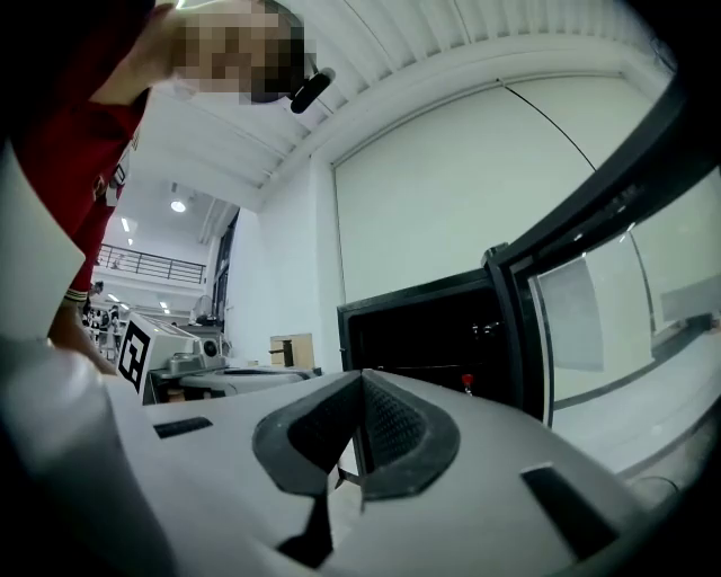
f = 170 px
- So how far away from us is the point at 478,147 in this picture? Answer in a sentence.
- From the viewpoint of this photo, the point at 478,147 is 2.5ft away.
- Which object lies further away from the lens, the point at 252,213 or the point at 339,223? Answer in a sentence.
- Between the point at 252,213 and the point at 339,223, the object deeper in the scene is the point at 252,213.
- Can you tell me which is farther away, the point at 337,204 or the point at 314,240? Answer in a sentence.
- Between the point at 337,204 and the point at 314,240, the object deeper in the scene is the point at 337,204.
